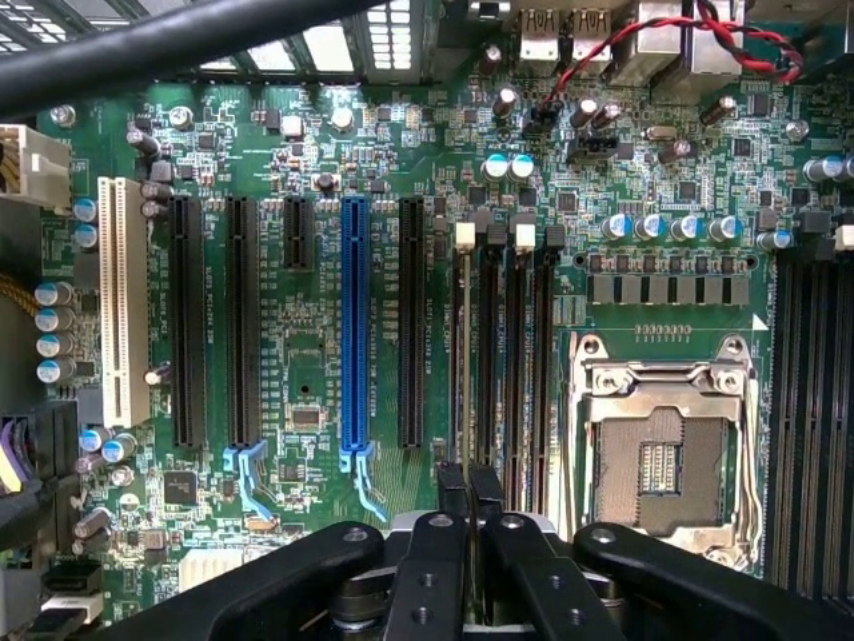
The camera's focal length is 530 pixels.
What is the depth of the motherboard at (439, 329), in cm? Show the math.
Physical size: about 26.9 cm
Edges: (56, 357), (773, 306)
Apparent size = sqrt((773 - 56)^2 + (357 - 306)^2) = 719 px
Distance = focal length * physical size / apparent size = 530 * 26.9 / 719 = 19.8 cm
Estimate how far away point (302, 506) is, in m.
0.20
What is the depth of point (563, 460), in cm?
19.9
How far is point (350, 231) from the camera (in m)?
0.19
